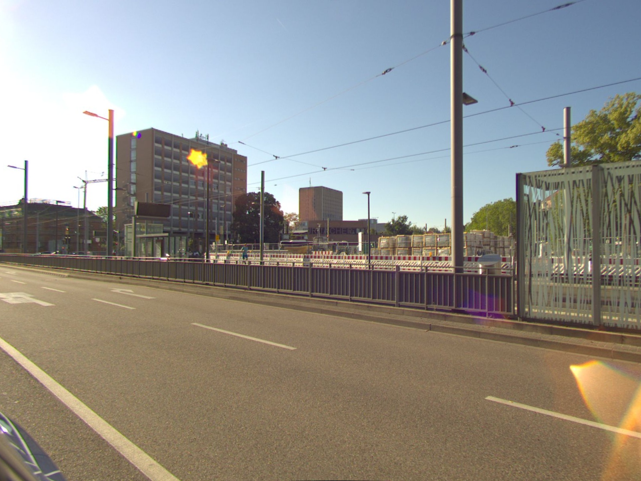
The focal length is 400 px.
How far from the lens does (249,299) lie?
11.9m

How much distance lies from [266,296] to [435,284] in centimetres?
556

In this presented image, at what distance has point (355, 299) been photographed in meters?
9.98

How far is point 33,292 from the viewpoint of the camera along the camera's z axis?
14618 millimetres

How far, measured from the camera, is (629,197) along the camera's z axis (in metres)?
6.04

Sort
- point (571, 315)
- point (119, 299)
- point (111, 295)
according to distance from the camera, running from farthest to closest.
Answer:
point (111, 295)
point (119, 299)
point (571, 315)

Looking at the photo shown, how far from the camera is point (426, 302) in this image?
856 centimetres

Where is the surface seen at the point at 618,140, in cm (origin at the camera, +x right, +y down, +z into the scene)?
(3560, -1156, 4620)

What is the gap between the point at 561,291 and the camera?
667cm

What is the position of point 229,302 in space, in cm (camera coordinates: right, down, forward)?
(-270, 180, 1203)

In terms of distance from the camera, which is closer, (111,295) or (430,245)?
(111,295)

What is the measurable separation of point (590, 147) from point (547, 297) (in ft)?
175

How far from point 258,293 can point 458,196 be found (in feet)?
22.3

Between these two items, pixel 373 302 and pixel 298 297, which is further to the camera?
pixel 298 297

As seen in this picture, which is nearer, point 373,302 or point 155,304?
point 373,302

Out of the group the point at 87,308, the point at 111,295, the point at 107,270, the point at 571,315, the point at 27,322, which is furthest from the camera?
the point at 107,270

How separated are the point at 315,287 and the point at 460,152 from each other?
16.6 feet

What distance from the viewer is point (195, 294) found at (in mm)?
14049

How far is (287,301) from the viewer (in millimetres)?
11200

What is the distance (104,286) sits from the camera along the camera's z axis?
18.0m

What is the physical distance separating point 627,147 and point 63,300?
5828cm

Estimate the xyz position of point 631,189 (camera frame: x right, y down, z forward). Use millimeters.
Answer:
(4874, -772, 6061)

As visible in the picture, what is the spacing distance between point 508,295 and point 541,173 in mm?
2238
